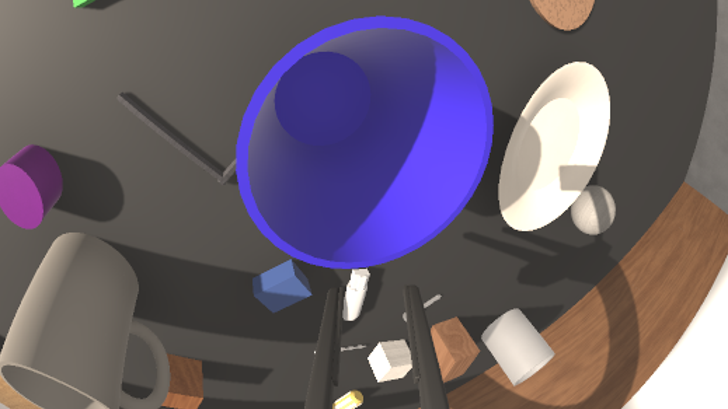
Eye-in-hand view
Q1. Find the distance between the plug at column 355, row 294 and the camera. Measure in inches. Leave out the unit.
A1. 8.8

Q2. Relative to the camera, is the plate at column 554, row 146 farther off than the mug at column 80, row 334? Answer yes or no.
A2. yes

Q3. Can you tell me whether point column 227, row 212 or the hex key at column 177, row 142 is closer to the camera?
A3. hex key at column 177, row 142

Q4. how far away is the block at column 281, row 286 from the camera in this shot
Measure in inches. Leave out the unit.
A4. 7.4

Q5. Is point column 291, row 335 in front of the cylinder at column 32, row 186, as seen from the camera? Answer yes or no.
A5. no

